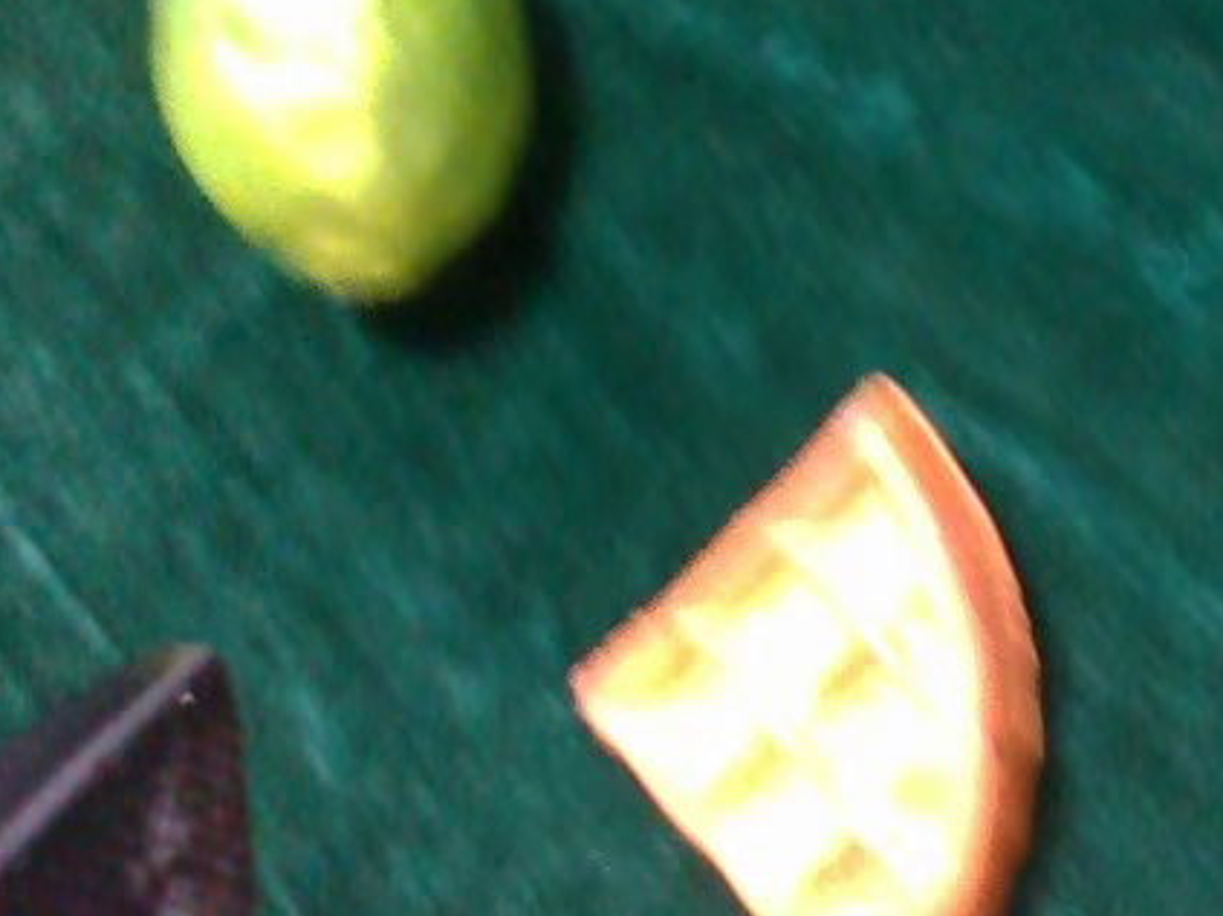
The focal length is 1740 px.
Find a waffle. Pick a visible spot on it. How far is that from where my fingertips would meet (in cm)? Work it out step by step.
Where the fingertips would meet: pixel (926, 752), depth ≈ 12.0 cm
Waffle: pixel (822, 700), depth ≈ 30.7 cm
Forward = object depth - fingertip depth = 30.7 - 12.0 = 18.7 cm
Right of the fingertips ≈ -1.1 cm
Down from the fingertips ≈ 3.9 cm
Straight-line distance = √(forward² + right² + down²) = √(18.7² + (-1.1)² + 3.9²) = 19.1 cm
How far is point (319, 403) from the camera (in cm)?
36.1
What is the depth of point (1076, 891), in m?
0.307
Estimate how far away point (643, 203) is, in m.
0.344
